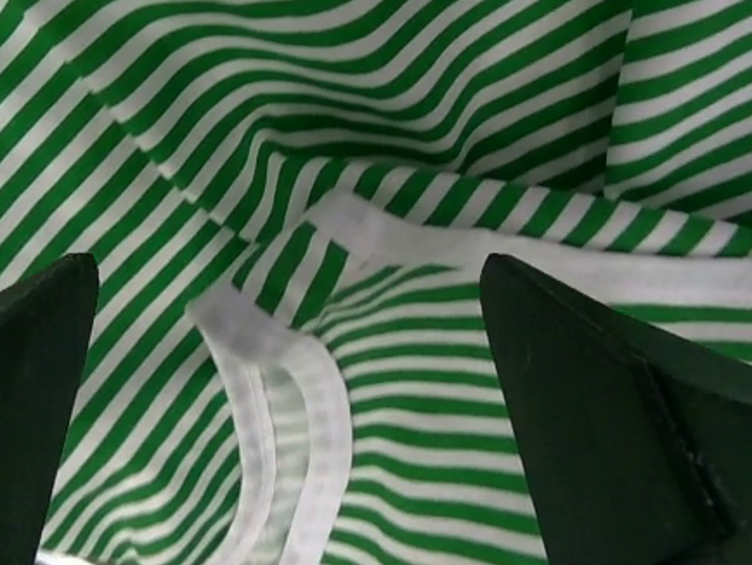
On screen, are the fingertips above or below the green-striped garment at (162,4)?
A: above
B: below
B
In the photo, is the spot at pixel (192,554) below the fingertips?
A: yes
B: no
A
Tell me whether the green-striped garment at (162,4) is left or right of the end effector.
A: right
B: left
B
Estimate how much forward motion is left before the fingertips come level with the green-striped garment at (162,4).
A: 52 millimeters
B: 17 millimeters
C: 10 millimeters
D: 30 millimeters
A
